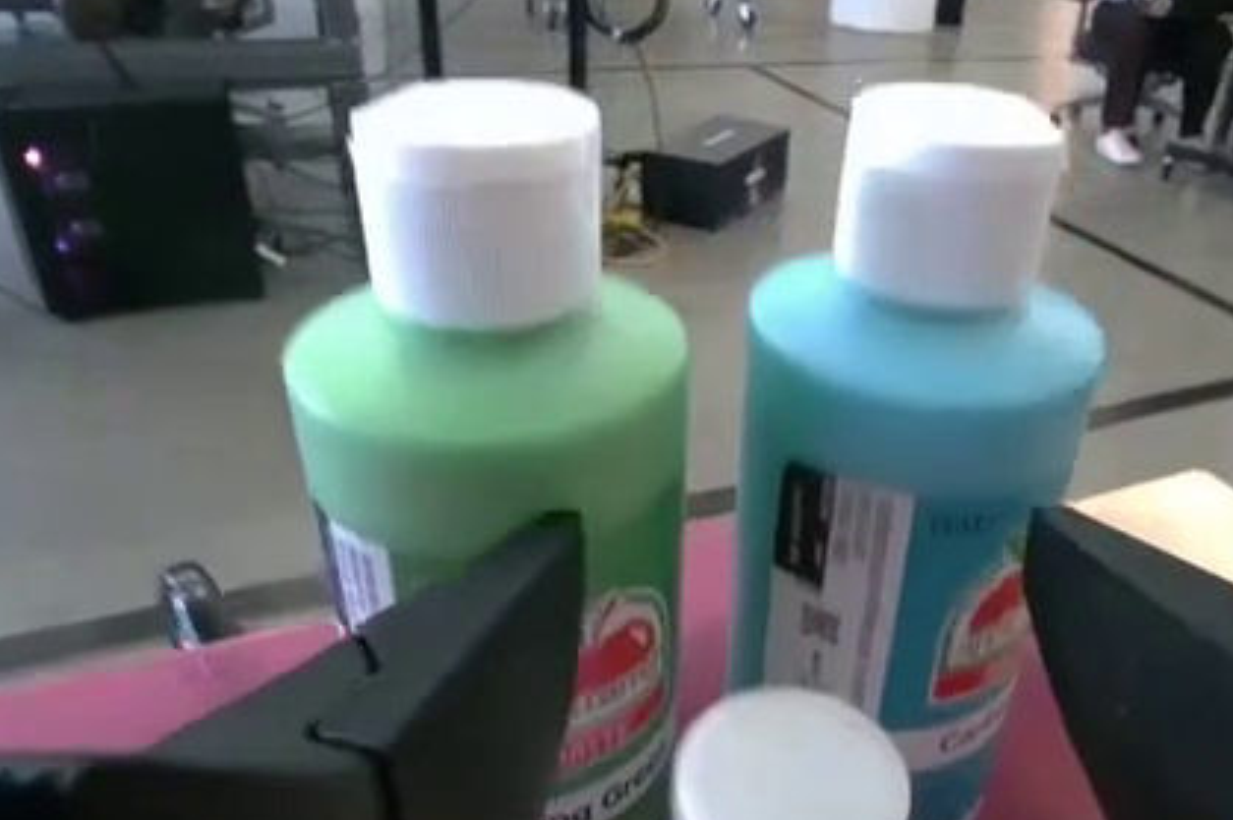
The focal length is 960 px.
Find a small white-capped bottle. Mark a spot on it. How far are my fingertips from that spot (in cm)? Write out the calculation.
Where the fingertips would meet: pixel (831, 556), depth ≈ 10.9 cm
Small white-capped bottle: pixel (789, 800), depth ≈ 10.5 cm
Ahead = object depth − fingertip depth = 10.5 − 10.9 = -0.4 cm
Right of the fingertips ≈ -0.5 cm
Down from the fingertips ≈ 2.6 cm
Distance = √(ahead² + right² + down²) = √((-0.4)² + (-0.5)² + 2.6²) = 2.7 cm
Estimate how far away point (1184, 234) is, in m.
3.03
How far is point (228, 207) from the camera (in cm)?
217.4
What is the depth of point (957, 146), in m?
0.11
